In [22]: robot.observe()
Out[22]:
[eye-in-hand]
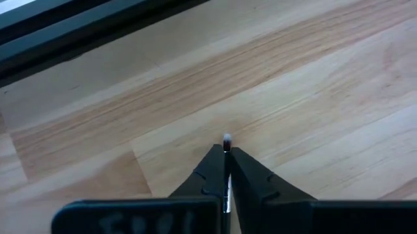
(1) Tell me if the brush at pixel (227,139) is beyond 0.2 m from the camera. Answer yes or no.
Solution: No.
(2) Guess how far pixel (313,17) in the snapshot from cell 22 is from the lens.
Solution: Approx. 0.104 m.
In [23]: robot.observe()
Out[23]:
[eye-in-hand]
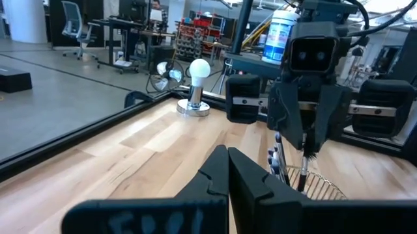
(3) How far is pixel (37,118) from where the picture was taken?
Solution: Approx. 1.977 m.
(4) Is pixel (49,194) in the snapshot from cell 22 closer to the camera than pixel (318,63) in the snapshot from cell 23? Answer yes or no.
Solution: Yes.
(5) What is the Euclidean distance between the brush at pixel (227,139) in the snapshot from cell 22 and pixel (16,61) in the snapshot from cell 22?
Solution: Approx. 0.104 m.
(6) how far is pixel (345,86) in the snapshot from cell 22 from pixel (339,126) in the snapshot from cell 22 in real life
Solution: Approx. 0.020 m.
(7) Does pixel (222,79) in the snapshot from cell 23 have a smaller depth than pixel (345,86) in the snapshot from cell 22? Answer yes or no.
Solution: No.
